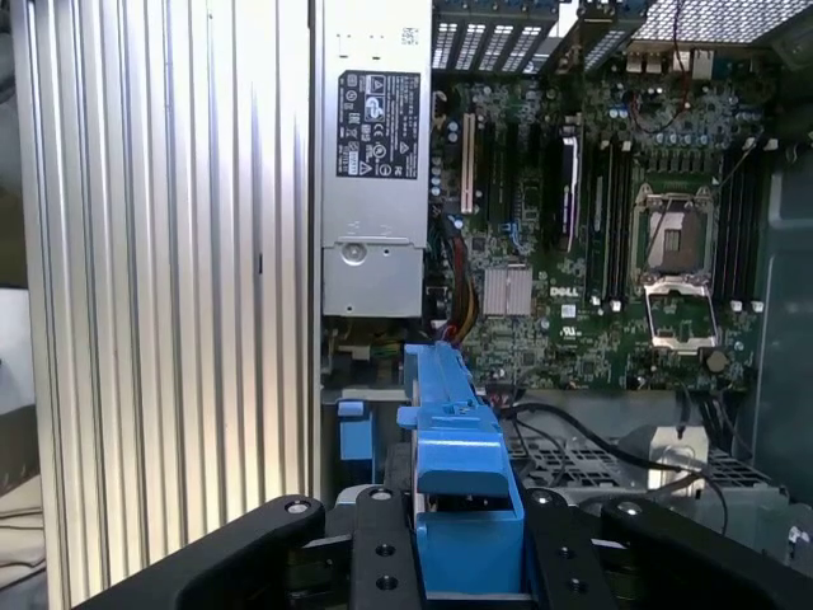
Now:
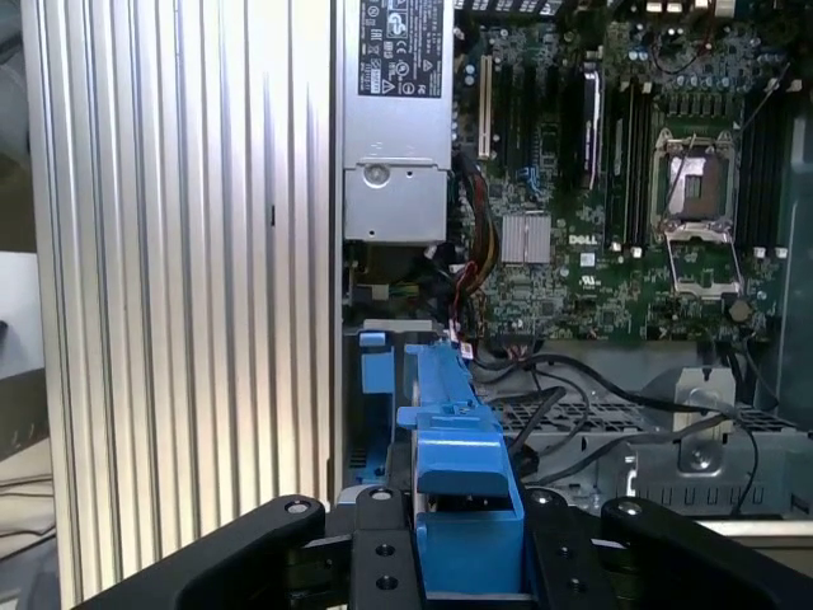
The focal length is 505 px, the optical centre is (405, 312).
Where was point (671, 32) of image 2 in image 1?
[650, 91]
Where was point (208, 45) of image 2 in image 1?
[197, 97]
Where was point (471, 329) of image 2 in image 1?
hidden
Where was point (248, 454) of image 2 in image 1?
[235, 495]
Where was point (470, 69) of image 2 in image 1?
[453, 126]
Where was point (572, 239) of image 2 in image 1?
[553, 291]
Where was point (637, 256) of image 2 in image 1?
[616, 309]
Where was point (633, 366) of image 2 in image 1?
[612, 414]
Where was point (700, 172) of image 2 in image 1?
[679, 226]
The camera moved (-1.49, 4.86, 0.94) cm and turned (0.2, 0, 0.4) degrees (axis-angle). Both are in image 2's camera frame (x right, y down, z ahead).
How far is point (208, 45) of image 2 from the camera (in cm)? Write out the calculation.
In image 1: (197, 97)
Lens distortion: small
Without the rotation = (197, 97) rotated by (-0.2, 0, -0.4) degrees = (196, 101)
Shift in y = 101 - 45 = 56 px
Pixels from centre = 101 - 312 = -211 px
Depth = (focal length * move down - pixels from centre * move ahead) / shift = (505 * 4.86 - (-211) * 0.94) / 56 = (2454.3 - (-198.34)) / 56 = 2652.64 / 56 = 47.4 cm
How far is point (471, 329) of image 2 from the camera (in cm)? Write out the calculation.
In image 1: hidden, so can't triangulate
Depth ~ 47.1 cm
